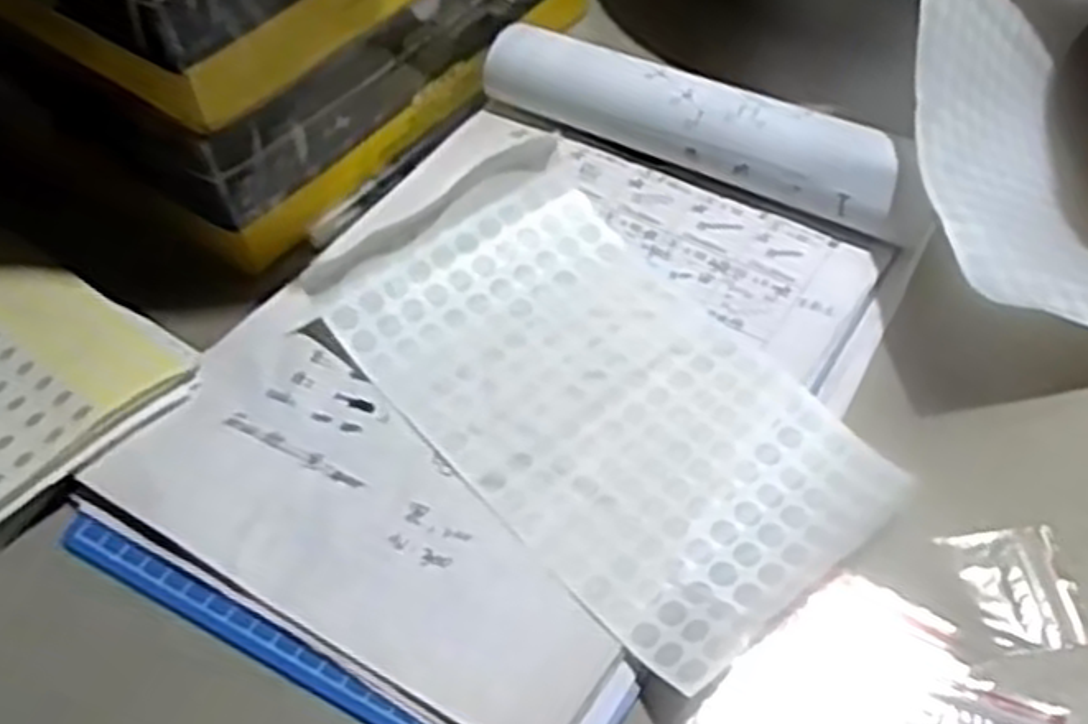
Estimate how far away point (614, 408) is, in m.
0.42
